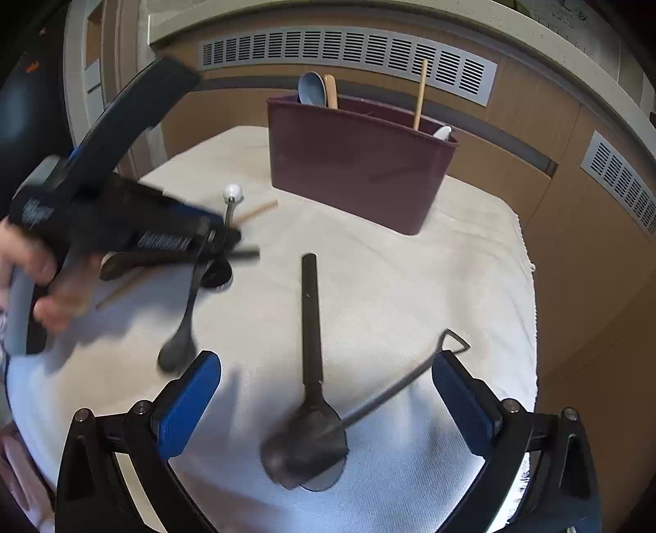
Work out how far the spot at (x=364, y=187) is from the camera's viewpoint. 0.224m
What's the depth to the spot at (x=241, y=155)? 0.332m
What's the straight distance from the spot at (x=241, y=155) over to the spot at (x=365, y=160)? 0.222m
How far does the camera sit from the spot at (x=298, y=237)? 0.221m
